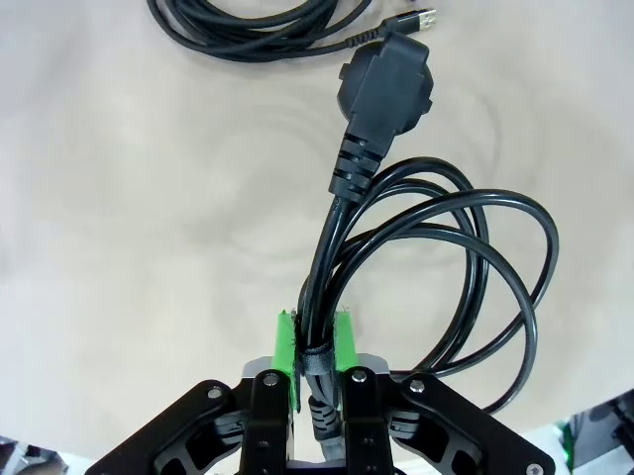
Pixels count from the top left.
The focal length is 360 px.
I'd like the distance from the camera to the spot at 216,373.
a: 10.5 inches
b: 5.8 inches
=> a
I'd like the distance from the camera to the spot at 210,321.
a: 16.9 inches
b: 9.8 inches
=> b
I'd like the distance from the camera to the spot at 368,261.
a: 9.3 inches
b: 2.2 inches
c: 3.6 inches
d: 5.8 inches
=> a
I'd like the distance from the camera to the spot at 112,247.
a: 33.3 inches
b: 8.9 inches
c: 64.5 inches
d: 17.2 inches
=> b
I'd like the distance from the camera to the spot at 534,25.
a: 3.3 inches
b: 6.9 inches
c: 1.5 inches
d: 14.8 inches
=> b
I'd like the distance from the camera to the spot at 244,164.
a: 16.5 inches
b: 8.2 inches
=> b
